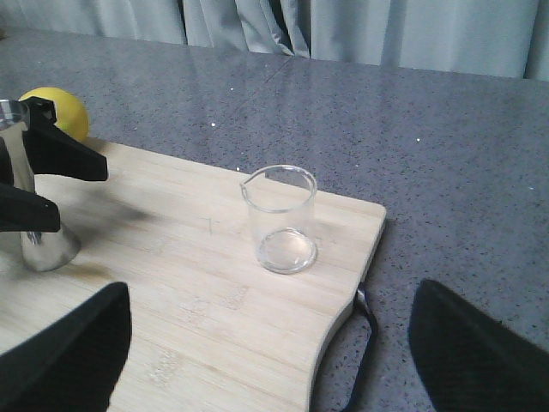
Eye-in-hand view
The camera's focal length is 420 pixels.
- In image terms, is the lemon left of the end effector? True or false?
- True.
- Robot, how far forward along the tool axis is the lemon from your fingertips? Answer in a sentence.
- The approach depth from the fingertips to the lemon is about 30.6cm.
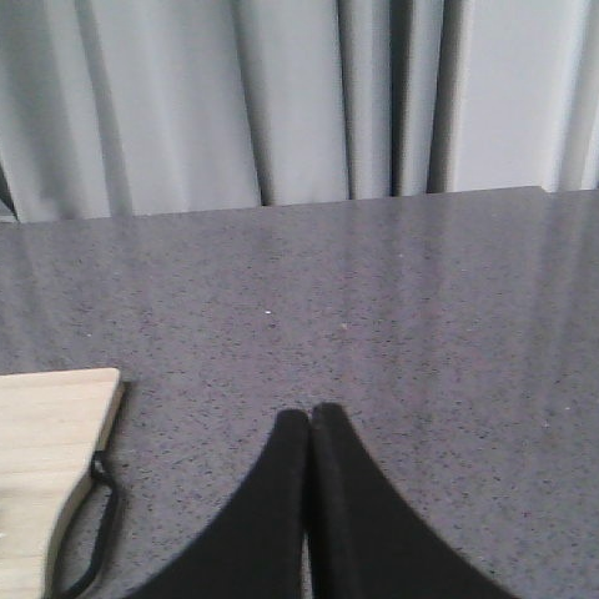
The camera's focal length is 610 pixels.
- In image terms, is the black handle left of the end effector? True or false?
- True.
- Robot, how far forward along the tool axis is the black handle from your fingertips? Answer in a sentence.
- The approach depth from the fingertips to the black handle is about 21.9cm.
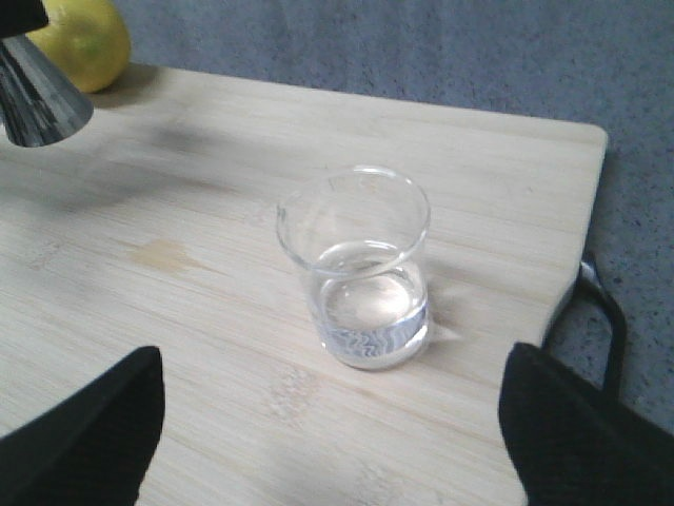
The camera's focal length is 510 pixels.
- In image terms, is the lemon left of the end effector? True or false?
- True.
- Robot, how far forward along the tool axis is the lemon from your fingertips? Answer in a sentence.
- The approach depth from the fingertips to the lemon is about 24.6cm.
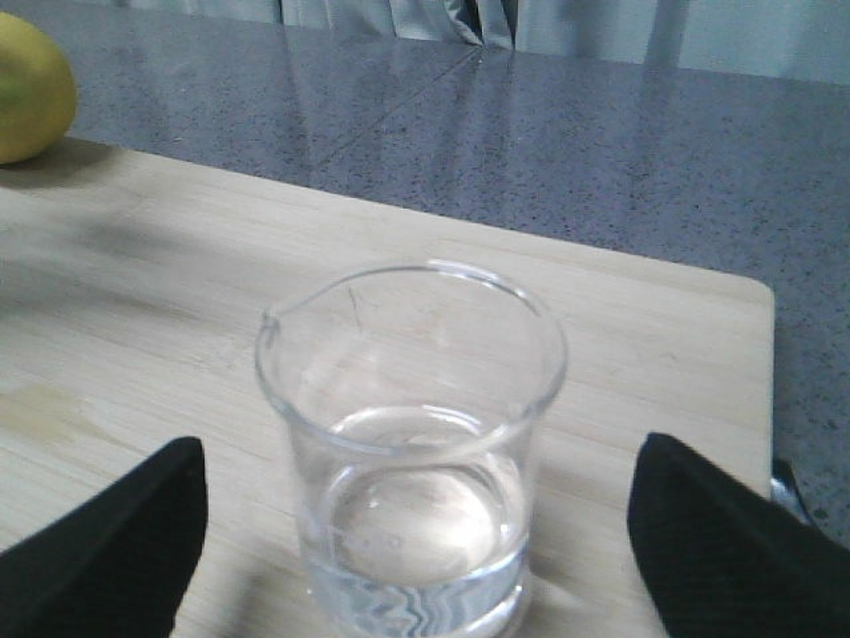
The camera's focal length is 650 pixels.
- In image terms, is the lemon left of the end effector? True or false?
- True.
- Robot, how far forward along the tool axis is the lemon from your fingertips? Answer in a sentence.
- The approach depth from the fingertips to the lemon is about 19.5cm.
